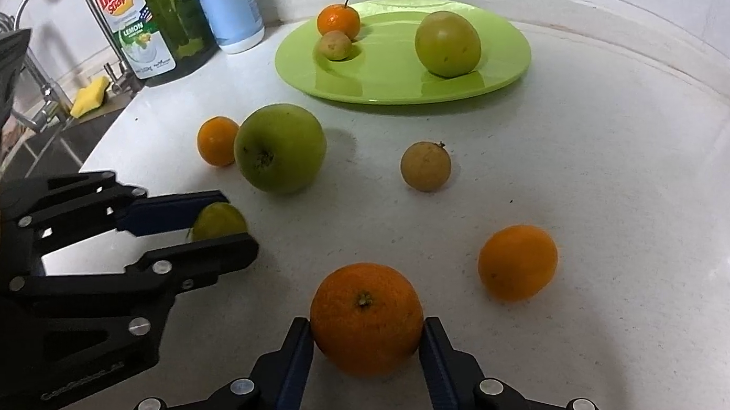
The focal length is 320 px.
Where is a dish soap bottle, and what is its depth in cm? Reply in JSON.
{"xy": [167, 50], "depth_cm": 27.0}
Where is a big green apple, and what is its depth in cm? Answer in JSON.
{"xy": [281, 144], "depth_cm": 15.0}
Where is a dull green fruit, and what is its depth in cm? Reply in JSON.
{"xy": [446, 42], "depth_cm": 18.7}
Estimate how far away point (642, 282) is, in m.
0.125
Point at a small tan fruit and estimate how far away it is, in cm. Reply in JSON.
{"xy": [426, 163], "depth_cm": 15.5}
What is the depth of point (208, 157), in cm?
19.1
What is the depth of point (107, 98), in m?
0.392
